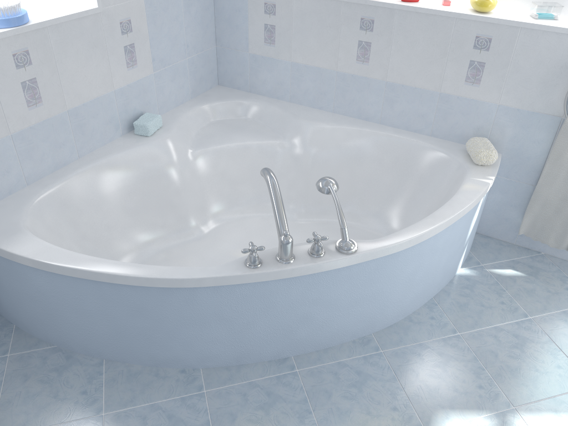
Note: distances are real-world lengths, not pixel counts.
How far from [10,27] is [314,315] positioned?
1428 millimetres

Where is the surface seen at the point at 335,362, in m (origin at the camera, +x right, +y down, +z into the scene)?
(0.19, 0.55, 1.80)

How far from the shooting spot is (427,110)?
2.28m

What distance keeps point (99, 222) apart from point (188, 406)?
34.4 inches

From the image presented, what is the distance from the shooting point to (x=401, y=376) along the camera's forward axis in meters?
1.76

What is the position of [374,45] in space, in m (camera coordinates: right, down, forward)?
(0.41, -0.76, 2.25)

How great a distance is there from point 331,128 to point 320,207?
1.29ft

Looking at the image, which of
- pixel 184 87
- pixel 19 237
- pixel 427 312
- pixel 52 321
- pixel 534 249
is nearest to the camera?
pixel 19 237

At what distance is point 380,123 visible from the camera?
243 centimetres

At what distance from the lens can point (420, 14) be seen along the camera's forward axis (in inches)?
82.0

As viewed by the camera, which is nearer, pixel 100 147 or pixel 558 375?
pixel 558 375

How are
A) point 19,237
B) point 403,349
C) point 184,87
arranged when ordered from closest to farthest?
point 19,237 < point 403,349 < point 184,87

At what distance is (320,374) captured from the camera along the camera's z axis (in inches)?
69.2

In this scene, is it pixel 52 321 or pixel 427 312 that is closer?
pixel 52 321

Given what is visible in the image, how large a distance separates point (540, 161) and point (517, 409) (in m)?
1.06

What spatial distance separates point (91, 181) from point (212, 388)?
980mm

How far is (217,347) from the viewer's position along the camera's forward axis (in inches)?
67.3

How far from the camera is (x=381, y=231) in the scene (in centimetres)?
239

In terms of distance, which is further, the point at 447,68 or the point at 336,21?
the point at 336,21

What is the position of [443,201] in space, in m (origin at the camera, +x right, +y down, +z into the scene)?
(0.70, -0.05, 2.17)

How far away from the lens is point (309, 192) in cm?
246

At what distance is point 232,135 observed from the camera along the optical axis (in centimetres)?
248

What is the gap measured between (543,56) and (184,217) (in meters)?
1.67
